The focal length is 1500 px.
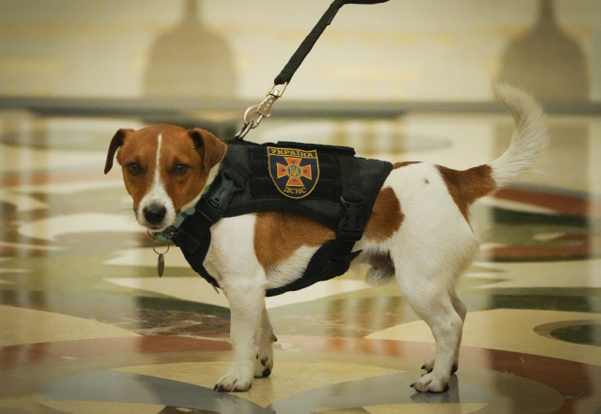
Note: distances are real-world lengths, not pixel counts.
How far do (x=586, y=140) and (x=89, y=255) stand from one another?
14250mm

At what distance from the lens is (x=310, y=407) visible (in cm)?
543

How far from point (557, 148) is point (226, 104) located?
549 centimetres

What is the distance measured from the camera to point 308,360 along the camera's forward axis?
6.62 m

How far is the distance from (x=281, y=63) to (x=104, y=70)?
3019 mm

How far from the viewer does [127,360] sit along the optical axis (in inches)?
257

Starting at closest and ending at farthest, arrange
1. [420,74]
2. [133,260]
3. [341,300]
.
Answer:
[341,300] → [133,260] → [420,74]

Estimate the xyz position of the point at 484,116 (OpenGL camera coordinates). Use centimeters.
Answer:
(318, 156, -2591)

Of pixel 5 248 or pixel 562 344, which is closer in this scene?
pixel 562 344

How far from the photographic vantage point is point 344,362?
6.55 m

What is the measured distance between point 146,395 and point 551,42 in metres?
20.1

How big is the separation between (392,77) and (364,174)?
18.7 meters

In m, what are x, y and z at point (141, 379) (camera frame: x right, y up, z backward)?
(-0.64, -0.69, -5.97)

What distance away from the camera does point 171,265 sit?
10867mm

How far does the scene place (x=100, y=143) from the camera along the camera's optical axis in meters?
22.0

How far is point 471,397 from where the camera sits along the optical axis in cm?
571

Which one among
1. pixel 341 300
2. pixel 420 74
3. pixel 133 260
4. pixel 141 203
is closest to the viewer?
pixel 141 203

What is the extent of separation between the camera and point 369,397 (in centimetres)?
568

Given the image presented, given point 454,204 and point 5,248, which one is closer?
point 454,204

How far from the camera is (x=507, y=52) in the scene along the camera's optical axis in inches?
981

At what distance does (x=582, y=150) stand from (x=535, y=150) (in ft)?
54.1

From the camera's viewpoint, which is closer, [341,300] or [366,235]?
[366,235]

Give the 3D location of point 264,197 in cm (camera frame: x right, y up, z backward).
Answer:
(-14, 4, -581)
